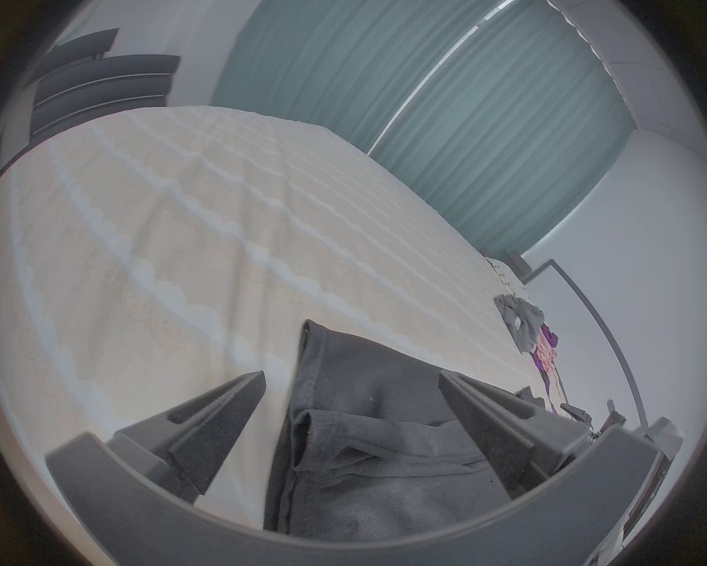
Check whether the distance from the camera to the point at [467, 142] is below 200 centimetres. Return a boolean. True
Given the point at [477, 203] and the point at [209, 294], return the one closer to the camera. The point at [209, 294]
What distance is the point at [259, 252] from the camera at? ~15.6 centimetres
Taking depth into account, what's the distance between the point at [224, 311] and the point at [259, 252]? ~6.5 centimetres
What depth would a depth sensor at the camera report for the point at [224, 311]? ~11.1 centimetres
